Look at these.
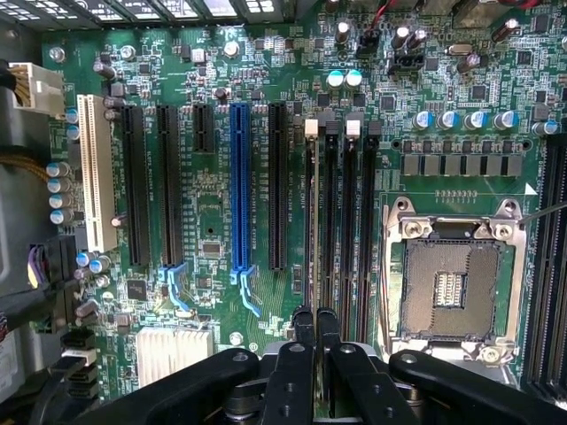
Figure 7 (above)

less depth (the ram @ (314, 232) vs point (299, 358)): point (299, 358)
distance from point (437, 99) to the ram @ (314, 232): 95 millimetres
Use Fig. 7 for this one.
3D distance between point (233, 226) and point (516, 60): 170 millimetres
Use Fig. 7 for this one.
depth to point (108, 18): 180 millimetres
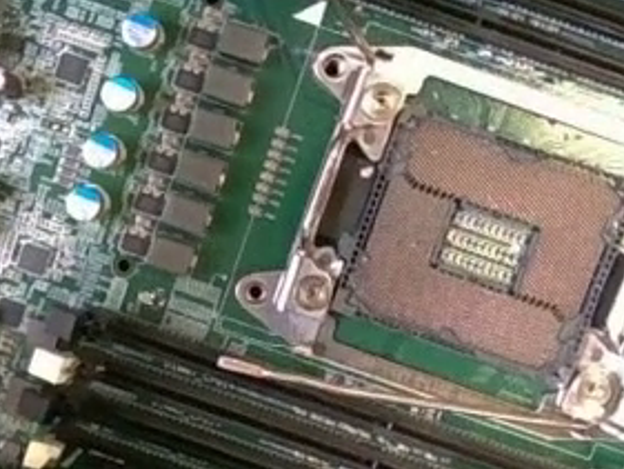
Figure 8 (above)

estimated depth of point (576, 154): 213 millimetres
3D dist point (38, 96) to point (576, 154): 128 millimetres
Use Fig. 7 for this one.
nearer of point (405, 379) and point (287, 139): point (405, 379)
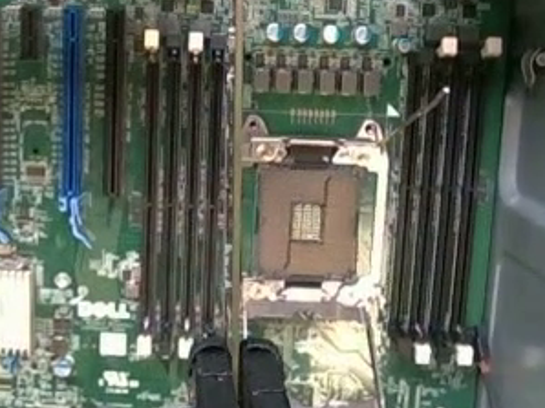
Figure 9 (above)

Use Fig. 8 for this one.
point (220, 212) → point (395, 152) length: 43 millimetres
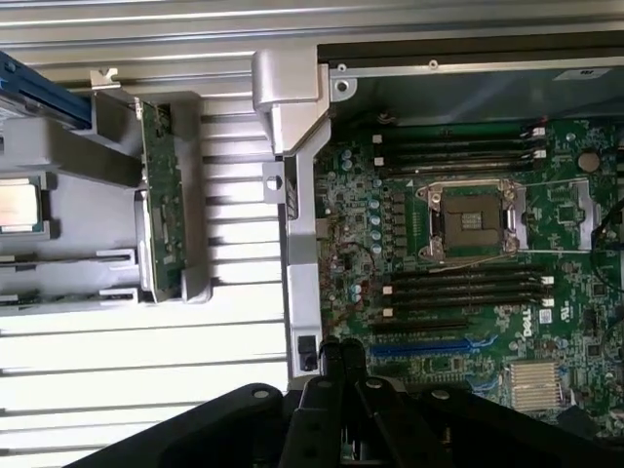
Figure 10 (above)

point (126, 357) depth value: 378 millimetres
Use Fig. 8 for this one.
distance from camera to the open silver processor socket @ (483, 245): 211 millimetres
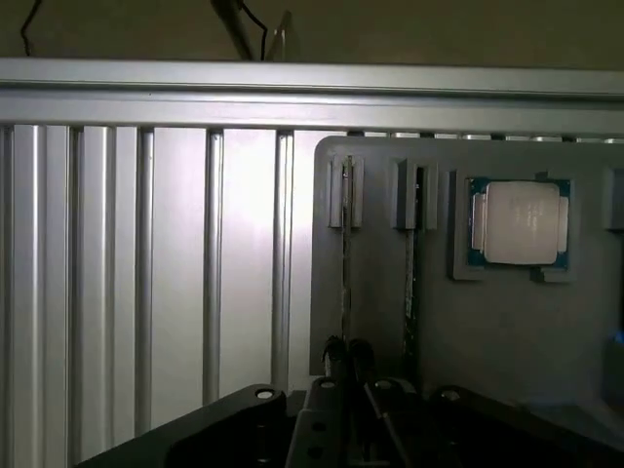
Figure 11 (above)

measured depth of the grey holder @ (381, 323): 207 millimetres
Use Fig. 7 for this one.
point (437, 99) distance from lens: 181 millimetres
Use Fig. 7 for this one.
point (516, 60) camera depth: 174 millimetres
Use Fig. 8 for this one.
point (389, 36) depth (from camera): 211 millimetres
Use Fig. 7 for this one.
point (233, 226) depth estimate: 195 millimetres
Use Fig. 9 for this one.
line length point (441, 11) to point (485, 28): 22 millimetres
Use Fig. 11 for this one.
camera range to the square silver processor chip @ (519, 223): 193 millimetres
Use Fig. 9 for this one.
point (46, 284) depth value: 358 millimetres
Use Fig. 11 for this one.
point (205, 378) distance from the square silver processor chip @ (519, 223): 190 millimetres
